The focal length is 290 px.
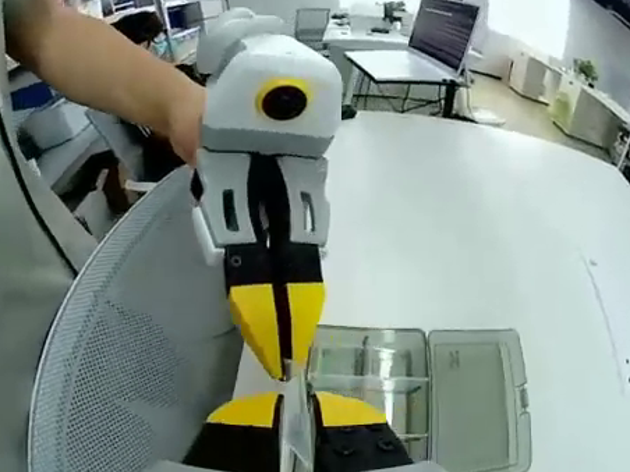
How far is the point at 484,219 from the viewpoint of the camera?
448 mm

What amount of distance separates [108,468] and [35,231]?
0.751 feet

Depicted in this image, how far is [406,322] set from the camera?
0.329 m

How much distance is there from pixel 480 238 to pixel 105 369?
518 millimetres

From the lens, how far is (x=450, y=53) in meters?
0.661

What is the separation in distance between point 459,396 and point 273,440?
0.262m

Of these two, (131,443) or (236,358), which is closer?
(131,443)

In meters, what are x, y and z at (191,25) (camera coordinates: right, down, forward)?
(-1.116, -2.103, 2.143)

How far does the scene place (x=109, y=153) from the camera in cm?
133.2

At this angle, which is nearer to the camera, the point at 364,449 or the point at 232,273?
the point at 364,449

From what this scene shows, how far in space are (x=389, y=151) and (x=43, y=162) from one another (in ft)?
4.744

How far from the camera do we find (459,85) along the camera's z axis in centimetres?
68.5

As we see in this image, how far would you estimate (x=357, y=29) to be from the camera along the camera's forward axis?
6.968 feet

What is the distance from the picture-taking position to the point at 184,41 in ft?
6.194

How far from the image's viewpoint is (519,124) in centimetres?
247.4

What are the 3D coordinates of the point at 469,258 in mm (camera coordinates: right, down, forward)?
(228, 28, 392)

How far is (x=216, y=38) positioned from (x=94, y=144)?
1.401 metres

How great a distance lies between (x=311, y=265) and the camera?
0.497 ft

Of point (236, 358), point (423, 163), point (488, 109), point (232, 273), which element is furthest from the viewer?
point (488, 109)

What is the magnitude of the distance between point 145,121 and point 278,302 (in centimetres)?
22.2

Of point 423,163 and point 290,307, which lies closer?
point 290,307

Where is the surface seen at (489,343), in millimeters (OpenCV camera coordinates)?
(200, 113, 272)

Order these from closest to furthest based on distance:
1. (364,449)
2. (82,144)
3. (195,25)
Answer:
(364,449), (82,144), (195,25)
